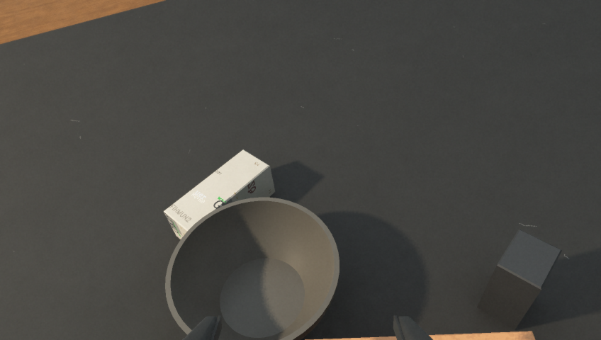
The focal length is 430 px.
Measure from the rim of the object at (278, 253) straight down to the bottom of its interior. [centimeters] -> approx. 4 centimetres
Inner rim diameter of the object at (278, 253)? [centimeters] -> approx. 10 centimetres
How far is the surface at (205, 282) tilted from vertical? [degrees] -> approx. 37°
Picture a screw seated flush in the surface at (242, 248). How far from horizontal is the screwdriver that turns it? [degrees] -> approx. 39°
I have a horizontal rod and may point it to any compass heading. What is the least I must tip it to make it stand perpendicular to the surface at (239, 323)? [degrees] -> approx. 90°
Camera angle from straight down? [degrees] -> approx. 43°
